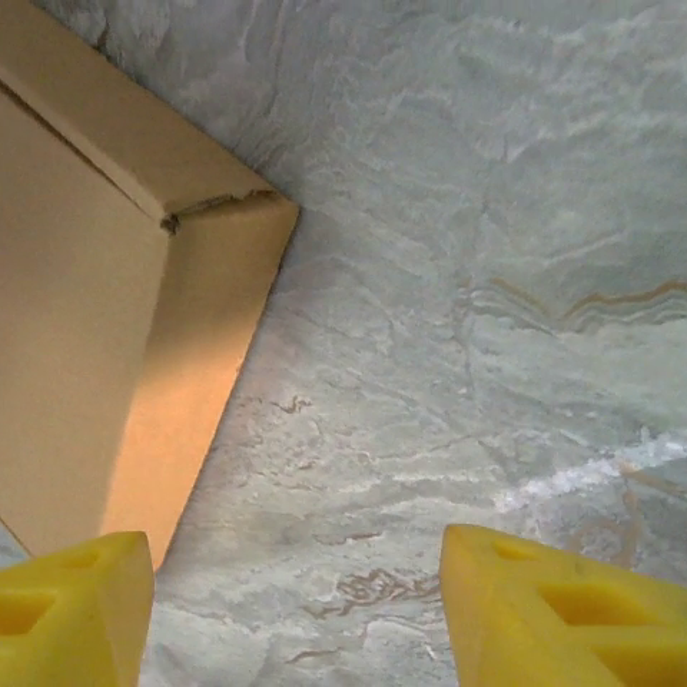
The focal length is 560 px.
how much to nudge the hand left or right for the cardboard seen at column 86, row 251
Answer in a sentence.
I need to move sideways to line up with the cardboard, and the move is 0.051 metres left.

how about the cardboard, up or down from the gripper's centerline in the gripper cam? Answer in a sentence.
To point right at the cardboard, the image-frame shift for the gripper is up.

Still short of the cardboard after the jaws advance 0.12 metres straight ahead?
No.

